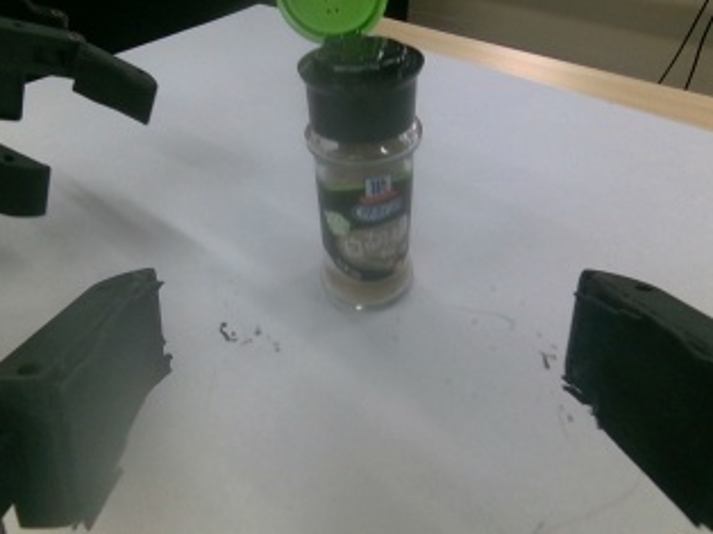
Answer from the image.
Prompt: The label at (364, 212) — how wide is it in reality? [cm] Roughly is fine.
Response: 3

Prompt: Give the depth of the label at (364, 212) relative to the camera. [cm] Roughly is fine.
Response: 18

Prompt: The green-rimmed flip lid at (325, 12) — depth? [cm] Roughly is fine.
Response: 17

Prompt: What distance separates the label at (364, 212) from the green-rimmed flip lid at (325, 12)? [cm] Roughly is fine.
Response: 7

